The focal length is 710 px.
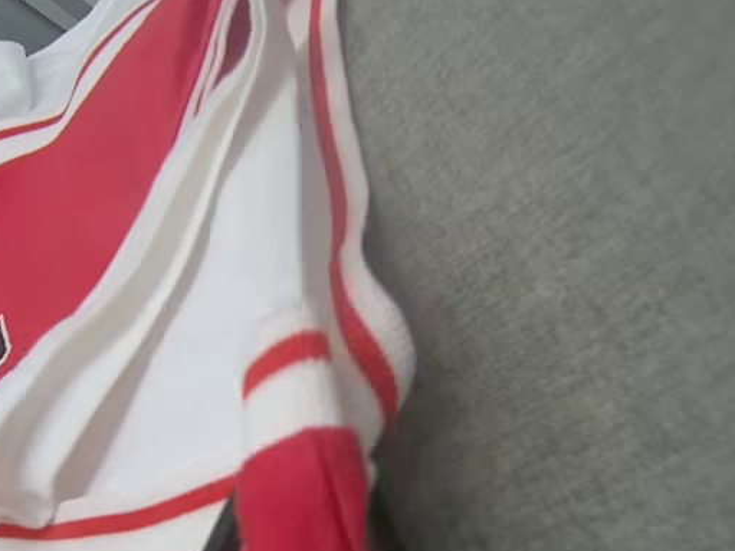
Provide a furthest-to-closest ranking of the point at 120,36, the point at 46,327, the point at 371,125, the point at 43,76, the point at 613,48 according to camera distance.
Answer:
the point at 43,76 → the point at 120,36 → the point at 46,327 → the point at 371,125 → the point at 613,48

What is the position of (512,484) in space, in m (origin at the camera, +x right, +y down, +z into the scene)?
(0.019, 0.027, 0.092)

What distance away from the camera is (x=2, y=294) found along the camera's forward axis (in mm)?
212

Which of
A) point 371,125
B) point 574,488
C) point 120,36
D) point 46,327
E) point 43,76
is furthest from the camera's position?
point 43,76

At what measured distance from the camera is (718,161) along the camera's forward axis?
0.09 meters

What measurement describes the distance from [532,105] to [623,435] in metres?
0.05

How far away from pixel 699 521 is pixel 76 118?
0.20 metres

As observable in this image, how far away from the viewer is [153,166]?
16.8 cm

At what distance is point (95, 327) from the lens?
0.13 meters

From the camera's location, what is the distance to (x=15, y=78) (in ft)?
0.89

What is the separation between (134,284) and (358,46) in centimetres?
6.5

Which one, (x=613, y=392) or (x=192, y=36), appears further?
(x=192, y=36)

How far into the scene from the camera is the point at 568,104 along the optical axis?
109 mm

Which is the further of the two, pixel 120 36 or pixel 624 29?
pixel 120 36

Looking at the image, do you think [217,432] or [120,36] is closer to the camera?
[217,432]

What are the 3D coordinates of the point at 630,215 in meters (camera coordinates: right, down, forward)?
(0.033, -0.007, 0.095)

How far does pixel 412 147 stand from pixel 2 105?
0.20 meters

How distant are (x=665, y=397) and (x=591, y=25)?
0.06 meters

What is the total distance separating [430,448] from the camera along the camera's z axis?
0.334 feet

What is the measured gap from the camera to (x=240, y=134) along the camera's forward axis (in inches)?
5.21

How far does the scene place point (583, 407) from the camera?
3.54 inches

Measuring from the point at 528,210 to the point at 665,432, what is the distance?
0.124 ft

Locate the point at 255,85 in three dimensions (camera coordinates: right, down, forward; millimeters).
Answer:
(-21, -34, 133)
